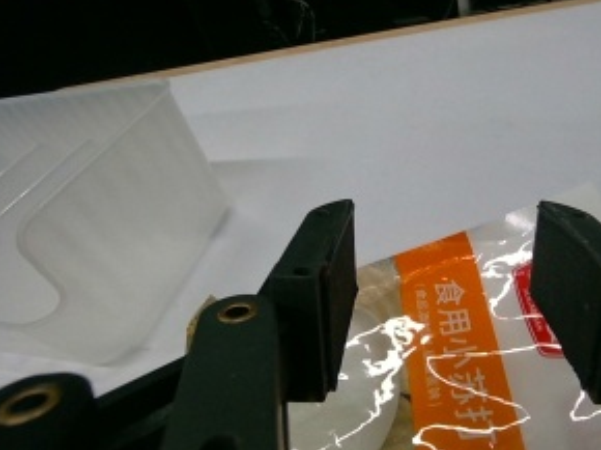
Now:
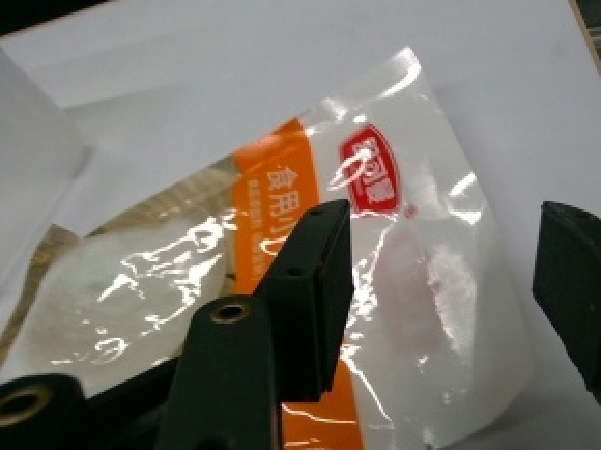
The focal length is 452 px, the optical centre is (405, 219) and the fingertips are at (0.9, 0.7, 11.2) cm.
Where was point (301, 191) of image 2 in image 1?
[470, 311]
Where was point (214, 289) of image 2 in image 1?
[390, 409]
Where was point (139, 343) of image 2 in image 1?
out of view
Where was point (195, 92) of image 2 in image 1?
[336, 171]
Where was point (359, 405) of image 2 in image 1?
out of view
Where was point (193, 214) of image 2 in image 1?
[361, 318]
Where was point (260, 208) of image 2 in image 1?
[429, 322]
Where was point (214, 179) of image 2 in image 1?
[378, 280]
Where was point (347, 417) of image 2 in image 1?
out of view
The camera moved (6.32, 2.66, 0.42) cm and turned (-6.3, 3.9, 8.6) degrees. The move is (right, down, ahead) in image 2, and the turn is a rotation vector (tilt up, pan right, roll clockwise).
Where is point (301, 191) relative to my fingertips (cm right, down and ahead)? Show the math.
Same point in image 1: (470, 311)
Lens distortion: small
With the camera's turn undone = (470, 311) rotated by (6.3, -3.9, -8.6) degrees = (447, 252)
Parallax in x = 447 - 301 = 146 px
Pixels from centre = 447 - 405 = 42 px
Depth = (focal length · move right - pixels from centre · move ahead) / parallax = (452 · 6.32 - 42 · 0.42) / 146 = (2856.64 - 17.64) / 146 = 2839 / 146 = 19.4 cm
Right of the camera = (x - centre x) · depth / focal length = (301 - 405) · 19.4 / 452 = -4.5 cm
Down from the camera = (y - centre y) · depth / focal length = (191 - 219) · 19.4 / 452 = -1.2 cm
Offset = (right, down, depth) - fingertips = (-4.5, -1.2, 19.4) - (0.9, 0.7, 11.2) = (-5.4, -1.9, 8.2) cm
Would the fingertips close on that exact spot? no
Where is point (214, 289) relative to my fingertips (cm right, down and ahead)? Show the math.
Same point in image 1: (390, 409)
Lens distortion: small
With the camera's turn undone = (390, 409) rotated by (6.3, -3.9, -8.6) degrees = (384, 356)
Parallax in x = 384 - 214 = 170 px
Pixels from centre = 384 - 405 = -21 px
Depth = (focal length · move right - pixels from centre · move ahead) / parallax = (452 · 6.32 - (-21) · 0.42) / 170 = (2856.64 - (-8.82)) / 170 = 2865.46 / 170 = 16.9 cm
Right of the camera = (x - centre x) · depth / focal length = (214 - 405) · 16.9 / 452 = -7.1 cm
Down from the camera = (y - centre y) · depth / focal length = (289 - 219) · 16.9 / 452 = 2.6 cm
Offset = (right, down, depth) - fingertips = (-7.1, 2.6, 16.9) - (0.9, 0.7, 11.2) = (-8.0, 1.9, 5.7) cm
Would the fingertips close on that exact spot? no
